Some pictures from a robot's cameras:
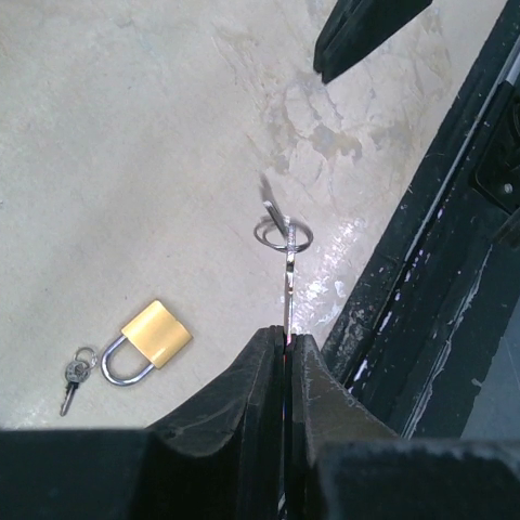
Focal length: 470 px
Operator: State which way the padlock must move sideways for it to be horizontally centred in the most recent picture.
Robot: right
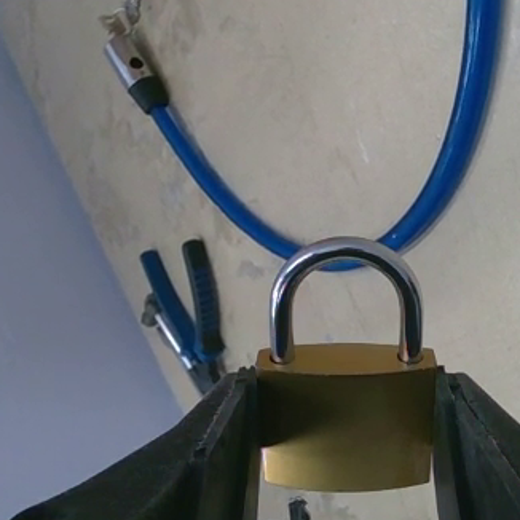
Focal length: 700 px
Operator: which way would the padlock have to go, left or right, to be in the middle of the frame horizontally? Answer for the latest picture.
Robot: left
